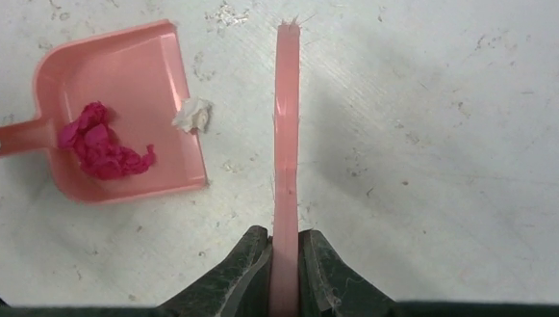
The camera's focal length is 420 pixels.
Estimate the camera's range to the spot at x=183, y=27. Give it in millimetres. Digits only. 367
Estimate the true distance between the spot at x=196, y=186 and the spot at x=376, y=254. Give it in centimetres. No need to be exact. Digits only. 16
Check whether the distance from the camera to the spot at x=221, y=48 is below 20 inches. Yes.
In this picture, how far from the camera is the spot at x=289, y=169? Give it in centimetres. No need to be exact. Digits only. 16
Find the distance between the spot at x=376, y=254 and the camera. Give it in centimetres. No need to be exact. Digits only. 34
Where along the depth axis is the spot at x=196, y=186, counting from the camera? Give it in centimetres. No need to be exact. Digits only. 37
